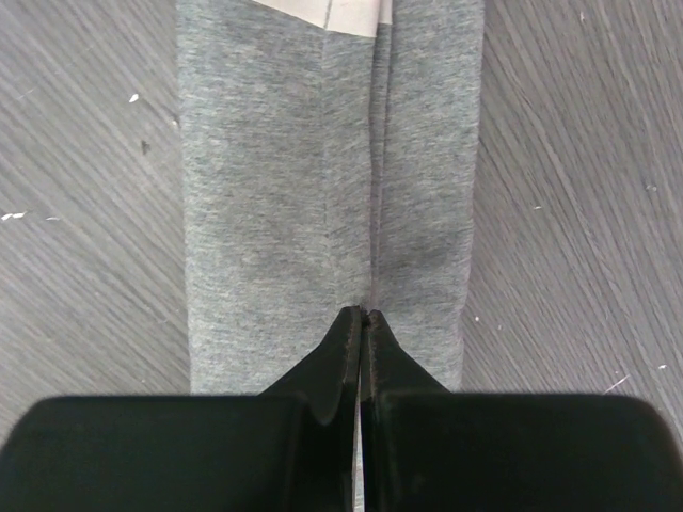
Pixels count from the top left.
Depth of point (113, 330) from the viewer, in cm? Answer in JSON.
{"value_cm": 17.6}
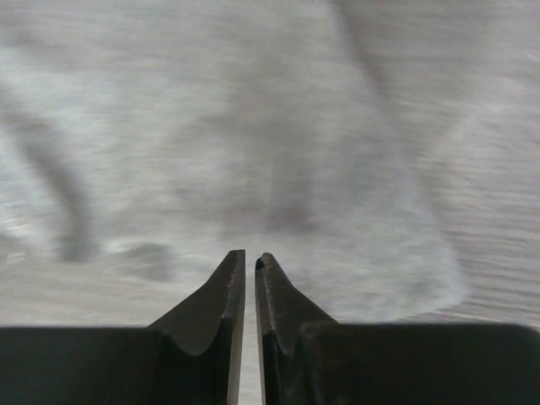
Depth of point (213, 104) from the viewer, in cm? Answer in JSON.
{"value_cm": 16.1}
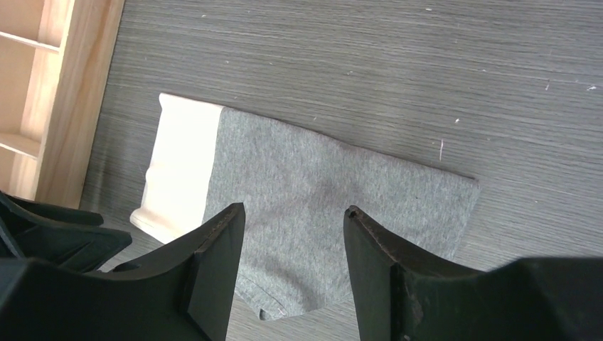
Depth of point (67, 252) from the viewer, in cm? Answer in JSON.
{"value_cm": 25.0}
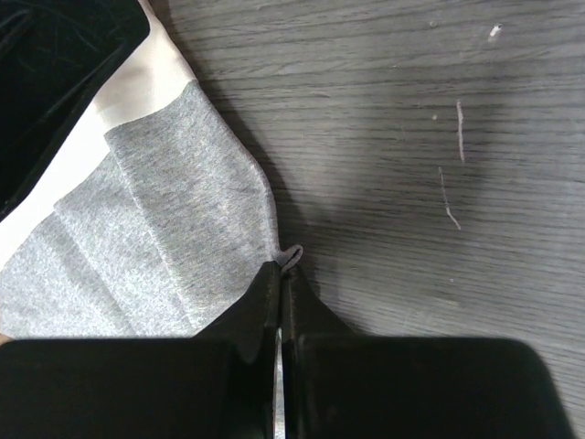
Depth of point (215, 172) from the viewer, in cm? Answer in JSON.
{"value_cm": 15.0}
